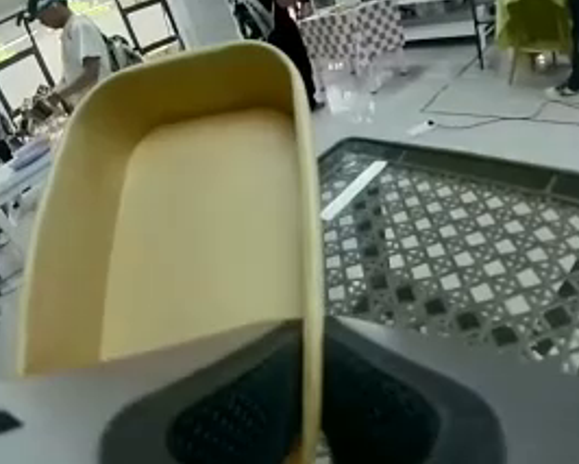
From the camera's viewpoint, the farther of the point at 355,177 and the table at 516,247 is the point at 355,177.
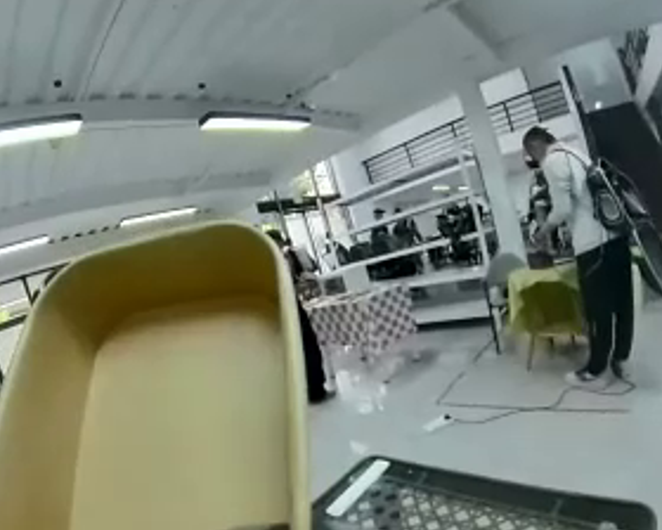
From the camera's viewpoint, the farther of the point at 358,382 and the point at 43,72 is the point at 358,382.
